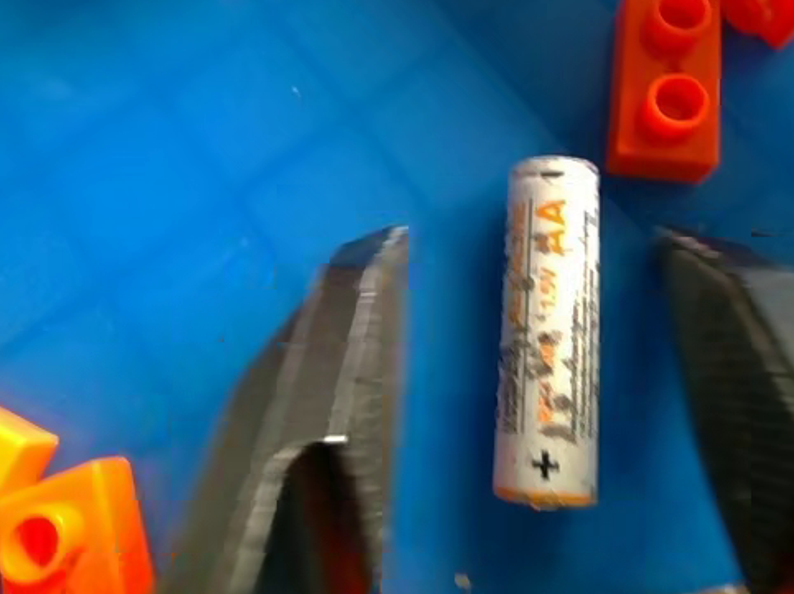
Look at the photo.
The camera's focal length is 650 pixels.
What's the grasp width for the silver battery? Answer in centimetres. 1.4
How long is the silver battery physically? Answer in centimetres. 5.1
